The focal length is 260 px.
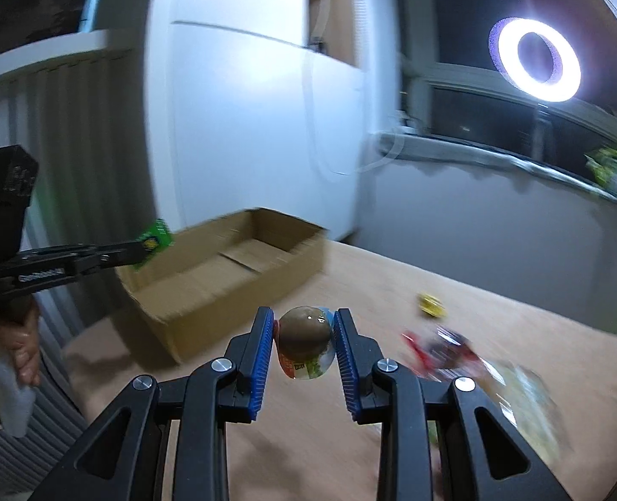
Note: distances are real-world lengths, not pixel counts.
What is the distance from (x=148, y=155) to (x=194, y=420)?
34.0cm

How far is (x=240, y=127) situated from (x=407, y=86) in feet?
3.92

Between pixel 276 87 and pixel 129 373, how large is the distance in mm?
510

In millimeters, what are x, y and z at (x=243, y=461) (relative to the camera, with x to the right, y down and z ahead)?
(-46, 155, 142)

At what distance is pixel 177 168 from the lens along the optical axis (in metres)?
0.33

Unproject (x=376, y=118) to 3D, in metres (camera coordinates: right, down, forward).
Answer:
(0.227, -0.435, 0.774)

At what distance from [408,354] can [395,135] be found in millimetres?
666

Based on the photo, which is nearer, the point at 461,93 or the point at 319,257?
the point at 319,257

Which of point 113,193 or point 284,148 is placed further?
point 284,148

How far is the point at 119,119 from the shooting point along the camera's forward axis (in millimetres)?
316

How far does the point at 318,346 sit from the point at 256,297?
6.99 inches

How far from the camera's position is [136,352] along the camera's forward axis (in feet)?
0.74

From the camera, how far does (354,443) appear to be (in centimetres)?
15.9

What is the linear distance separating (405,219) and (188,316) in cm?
72.8

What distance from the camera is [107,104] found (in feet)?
0.95

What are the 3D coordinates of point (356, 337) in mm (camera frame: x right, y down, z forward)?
(19, 33, 97)

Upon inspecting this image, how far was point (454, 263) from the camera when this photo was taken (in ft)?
2.39

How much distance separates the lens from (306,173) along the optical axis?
586 mm

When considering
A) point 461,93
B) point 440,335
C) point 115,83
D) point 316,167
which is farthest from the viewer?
point 461,93

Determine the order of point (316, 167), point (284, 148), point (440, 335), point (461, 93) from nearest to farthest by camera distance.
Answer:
point (440, 335) → point (284, 148) → point (316, 167) → point (461, 93)

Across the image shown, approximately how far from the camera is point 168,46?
0.24m

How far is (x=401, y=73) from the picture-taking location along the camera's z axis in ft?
3.40

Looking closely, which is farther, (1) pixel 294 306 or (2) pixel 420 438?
(1) pixel 294 306
